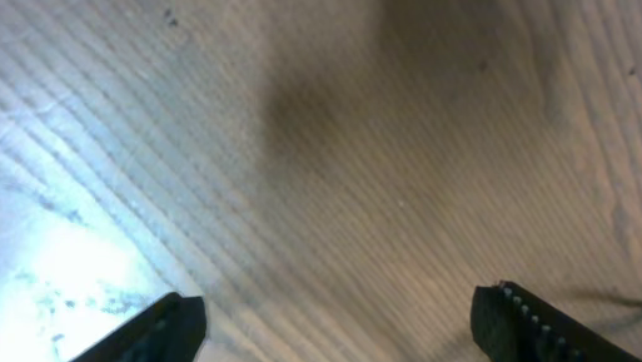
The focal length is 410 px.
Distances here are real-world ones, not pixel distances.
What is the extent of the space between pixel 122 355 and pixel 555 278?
22.3 cm

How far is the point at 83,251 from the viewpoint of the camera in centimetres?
16.5

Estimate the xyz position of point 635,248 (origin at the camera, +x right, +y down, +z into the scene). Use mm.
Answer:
(182, 39, 226)

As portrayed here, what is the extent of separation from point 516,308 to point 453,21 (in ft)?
0.43

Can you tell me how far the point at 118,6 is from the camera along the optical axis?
0.476ft

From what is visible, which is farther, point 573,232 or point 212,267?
point 573,232

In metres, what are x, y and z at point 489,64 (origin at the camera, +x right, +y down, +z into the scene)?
(0.077, -0.053, 0.180)

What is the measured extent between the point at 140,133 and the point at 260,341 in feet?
0.35

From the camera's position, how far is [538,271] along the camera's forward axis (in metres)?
0.21

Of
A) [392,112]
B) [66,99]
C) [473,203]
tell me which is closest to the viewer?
[66,99]

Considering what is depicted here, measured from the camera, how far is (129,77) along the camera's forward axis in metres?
0.15

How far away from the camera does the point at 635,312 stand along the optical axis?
0.24 meters

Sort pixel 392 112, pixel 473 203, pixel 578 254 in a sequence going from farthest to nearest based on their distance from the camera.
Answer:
pixel 578 254 → pixel 473 203 → pixel 392 112

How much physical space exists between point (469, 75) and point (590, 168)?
0.292ft

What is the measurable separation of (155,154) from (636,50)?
0.23 metres

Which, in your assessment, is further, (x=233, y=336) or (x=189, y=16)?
(x=233, y=336)

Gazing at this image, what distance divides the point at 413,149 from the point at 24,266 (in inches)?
6.49

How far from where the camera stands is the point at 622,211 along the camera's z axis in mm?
218

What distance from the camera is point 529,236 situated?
0.684 feet

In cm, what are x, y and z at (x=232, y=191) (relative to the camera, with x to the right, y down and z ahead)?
(-3.7, 0.4, 17.0)

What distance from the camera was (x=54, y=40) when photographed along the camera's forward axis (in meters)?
0.14

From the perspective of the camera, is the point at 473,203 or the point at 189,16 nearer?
the point at 189,16

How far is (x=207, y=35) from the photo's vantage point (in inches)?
6.05
